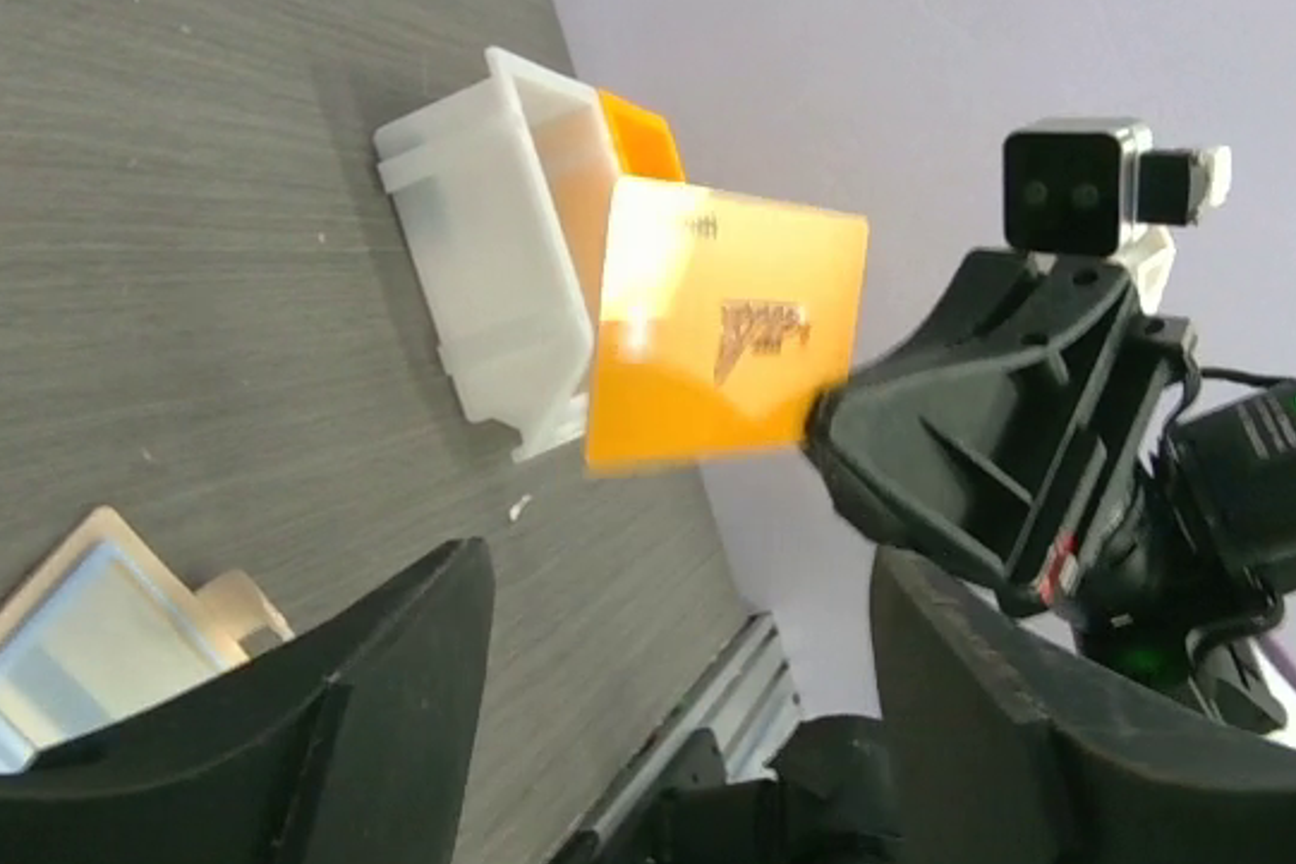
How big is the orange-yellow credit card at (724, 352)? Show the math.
Actual span ≈ 5.5 cm
Opposite edges: (713, 454), (742, 197)
Apparent span = sqrt((742 - 713)^2 + (454 - 197)^2) = 259 px
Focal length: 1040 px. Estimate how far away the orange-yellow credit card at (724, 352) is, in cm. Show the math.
Distance = focal length * actual span / apparent span = 1040 * 5.5 / 259 = 22.1 cm
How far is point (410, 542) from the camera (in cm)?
43.5
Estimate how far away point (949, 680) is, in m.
0.109
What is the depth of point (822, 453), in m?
0.248
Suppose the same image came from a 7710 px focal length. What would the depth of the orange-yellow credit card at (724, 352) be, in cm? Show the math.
Distance = focal length * actual span / apparent span = 7710 * 5.5 / 259 = 163.7 cm
